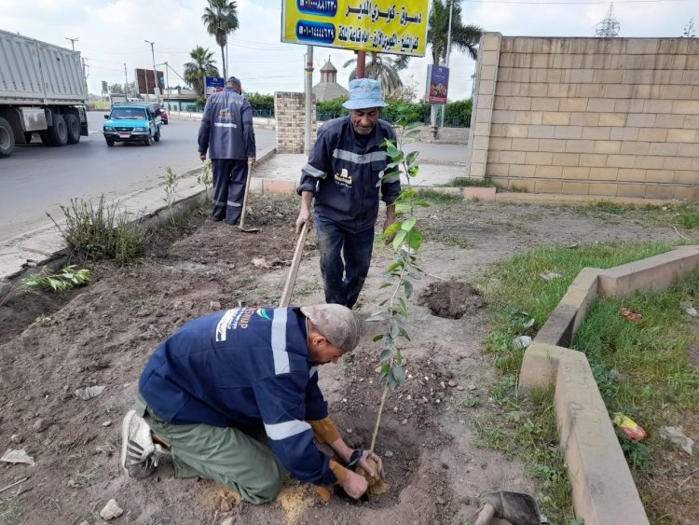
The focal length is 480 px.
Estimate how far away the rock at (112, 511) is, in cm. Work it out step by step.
Edge pixels: (117, 501), (101, 517)
Physical size ≈ 9.3 cm
Size in the image = sqrt((117 - 101)^2 + (517 - 501)^2) = 23 px
Distance = focal length * physical size / size in the image = 480 * 9.3 / 23 = 194.1 cm
